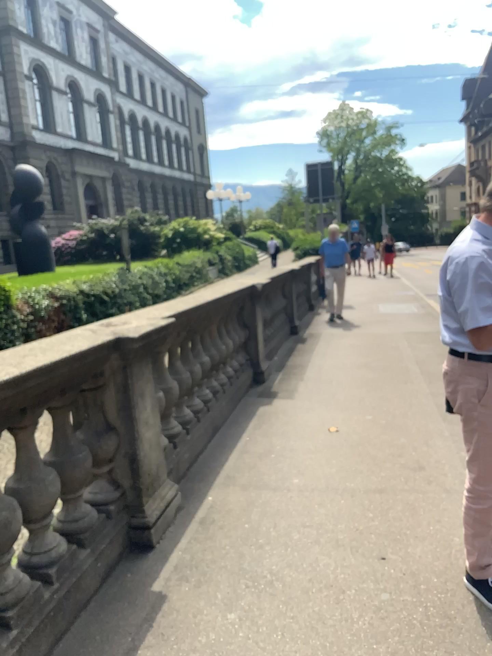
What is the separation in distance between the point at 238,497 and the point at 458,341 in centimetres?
164

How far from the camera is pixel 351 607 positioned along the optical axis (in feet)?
7.08

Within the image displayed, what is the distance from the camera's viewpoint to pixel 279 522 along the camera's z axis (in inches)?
111

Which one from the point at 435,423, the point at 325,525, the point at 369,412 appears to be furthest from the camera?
the point at 369,412

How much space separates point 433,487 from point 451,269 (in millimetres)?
1648

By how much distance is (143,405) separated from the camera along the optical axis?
2656 millimetres

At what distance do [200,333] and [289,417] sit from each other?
1063mm

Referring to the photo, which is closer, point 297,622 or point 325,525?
point 297,622

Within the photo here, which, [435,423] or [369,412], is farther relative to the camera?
[369,412]

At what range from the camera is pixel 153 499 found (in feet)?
9.17

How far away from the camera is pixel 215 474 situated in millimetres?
3402

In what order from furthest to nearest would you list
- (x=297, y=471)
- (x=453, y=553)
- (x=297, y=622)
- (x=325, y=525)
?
(x=297, y=471)
(x=325, y=525)
(x=453, y=553)
(x=297, y=622)

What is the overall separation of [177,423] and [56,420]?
1.33 meters

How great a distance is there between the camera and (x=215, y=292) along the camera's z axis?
410 centimetres

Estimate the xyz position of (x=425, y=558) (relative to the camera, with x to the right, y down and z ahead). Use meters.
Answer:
(0.81, 1.07, 2.46)

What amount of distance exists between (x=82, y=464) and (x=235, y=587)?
824 millimetres

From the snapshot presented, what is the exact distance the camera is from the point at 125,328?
250 centimetres

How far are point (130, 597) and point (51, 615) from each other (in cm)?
38

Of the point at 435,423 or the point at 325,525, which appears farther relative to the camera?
the point at 435,423

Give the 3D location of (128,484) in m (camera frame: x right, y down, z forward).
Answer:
(-0.56, 0.79, 2.66)

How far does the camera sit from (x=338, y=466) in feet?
11.5

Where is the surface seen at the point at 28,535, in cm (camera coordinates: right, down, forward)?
(-82, 81, 207)

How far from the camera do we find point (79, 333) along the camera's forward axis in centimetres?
222
